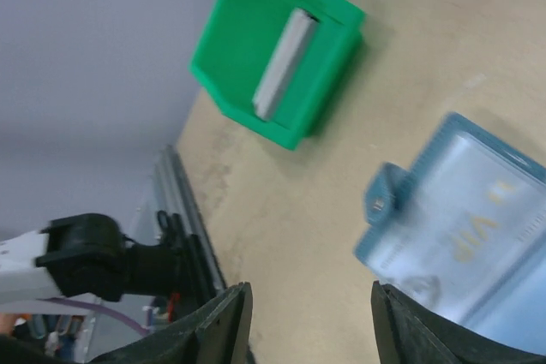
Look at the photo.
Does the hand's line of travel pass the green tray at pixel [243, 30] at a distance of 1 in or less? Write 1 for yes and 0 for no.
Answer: 0
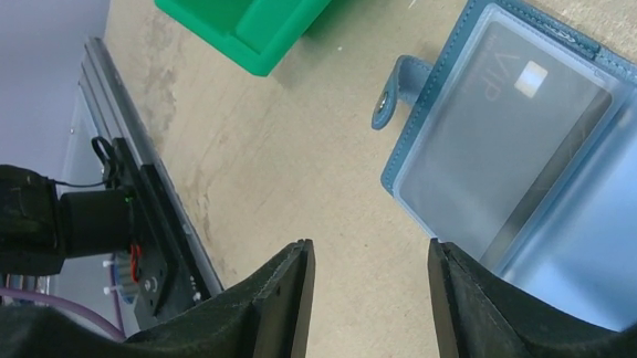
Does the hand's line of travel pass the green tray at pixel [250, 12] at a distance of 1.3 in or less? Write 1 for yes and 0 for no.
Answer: 0
